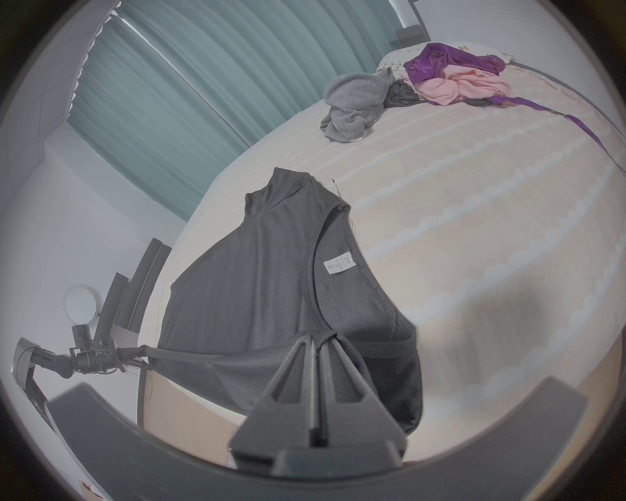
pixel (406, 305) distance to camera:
13.1 cm
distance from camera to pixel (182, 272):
50.1 cm
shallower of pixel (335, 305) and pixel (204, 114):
pixel (335, 305)
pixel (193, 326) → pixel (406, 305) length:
35.8 cm
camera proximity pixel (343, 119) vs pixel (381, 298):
pixel (381, 298)
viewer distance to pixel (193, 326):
26.9 cm
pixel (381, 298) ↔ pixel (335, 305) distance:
4.6 cm
